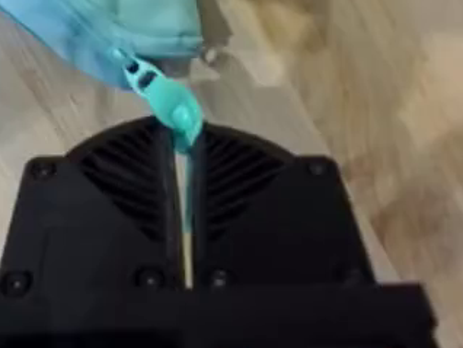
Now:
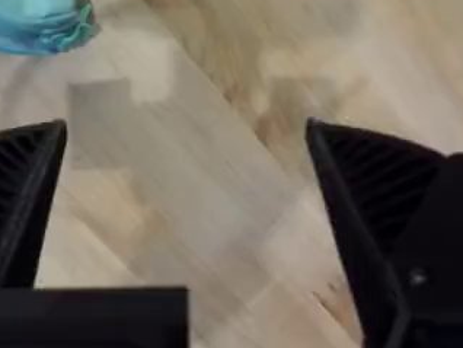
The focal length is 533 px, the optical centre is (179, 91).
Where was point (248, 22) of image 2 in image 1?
[395, 85]
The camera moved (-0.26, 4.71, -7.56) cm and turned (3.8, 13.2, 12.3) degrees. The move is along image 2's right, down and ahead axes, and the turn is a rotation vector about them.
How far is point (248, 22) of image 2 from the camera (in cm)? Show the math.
Same point in image 1: (395, 85)
Lens distortion: small
Corrected for the turn = (395, 85) rotated by (-3.8, -13.2, -12.3) degrees = (261, 89)
Parallax in y = 89 − 22 = 67 px
Pixels from centre = 89 − 91 = -2 px
Depth = (focal length × move down − pixels from centre × move ahead) ÷ parallax = (533 × 4.71 − (-2) × (-7.56)) ÷ 67 = (2510.43 − 15.12) ÷ 67 = 2495.31 ÷ 67 = 37.2 cm
